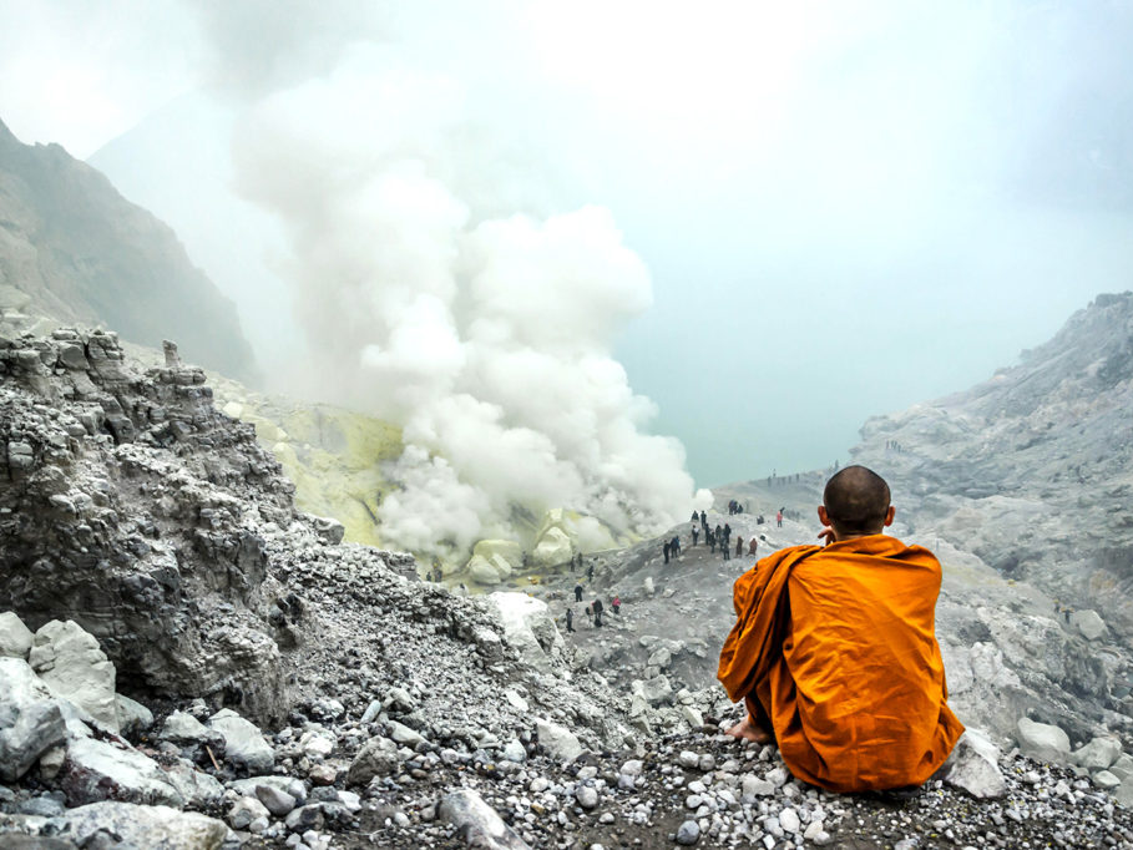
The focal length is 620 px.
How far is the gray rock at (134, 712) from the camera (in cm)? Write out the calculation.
Edges: (126, 696), (126, 737)
Physical span ~ 28.8 cm
Apparent span = 737 - 696 = 41 px
Depth = focal length * physical span / apparent span = 620 * 28.8 / 41 = 435.5 cm
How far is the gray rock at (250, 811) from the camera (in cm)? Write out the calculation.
Edges: (226, 814), (269, 814)
Physical span ~ 23.7 cm
Apparent span = 269 - 226 = 43 px
Depth = focal length * physical span / apparent span = 620 * 23.7 / 43 = 341.7 cm
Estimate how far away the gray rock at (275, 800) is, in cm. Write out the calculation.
Edges: (256, 785), (292, 811)
Physical span ~ 25.4 cm
Apparent span = sqrt((292 - 256)**2 + (811 - 785)**2) = 44 px
Depth = focal length * physical span / apparent span = 620 * 25.4 / 44 = 357.9 cm
